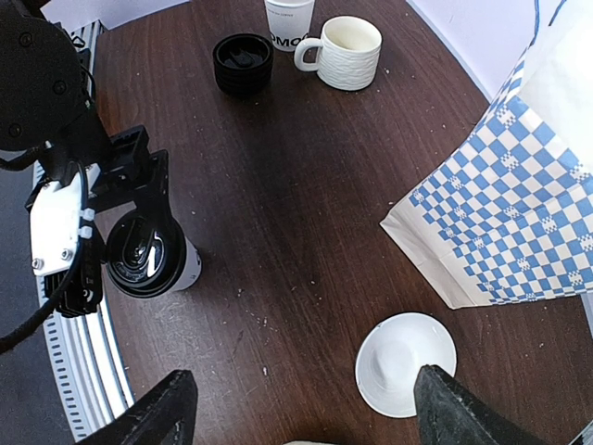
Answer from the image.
Query: Checking: how far is the point at (68, 284) from my camera right now?
A. 13.9 centimetres
B. 9.9 centimetres
Result: A. 13.9 centimetres
Query: Checking: how far is the point at (375, 13) from my camera right now?
A. 28.6 centimetres
B. 14.8 centimetres
C. 55.6 centimetres
Result: C. 55.6 centimetres
Query: Checking: how far is the point at (361, 431) from my camera right now?
A. 71.7 centimetres
B. 32.7 centimetres
C. 14.9 centimetres
Result: B. 32.7 centimetres
